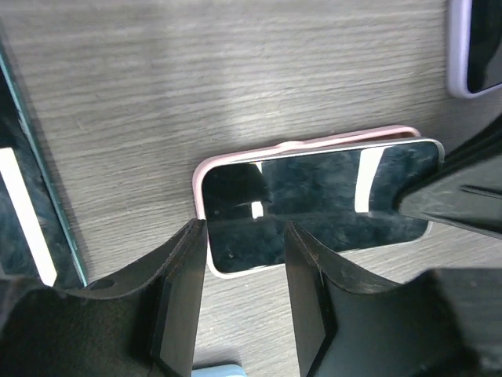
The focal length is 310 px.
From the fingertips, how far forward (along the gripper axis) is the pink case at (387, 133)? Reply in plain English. Approximately 7.1 cm.
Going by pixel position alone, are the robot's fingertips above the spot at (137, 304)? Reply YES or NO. YES.
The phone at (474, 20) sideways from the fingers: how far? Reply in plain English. That's 14.1 cm right.
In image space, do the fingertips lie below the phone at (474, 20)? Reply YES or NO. YES.
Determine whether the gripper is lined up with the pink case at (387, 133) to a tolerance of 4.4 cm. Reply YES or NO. NO
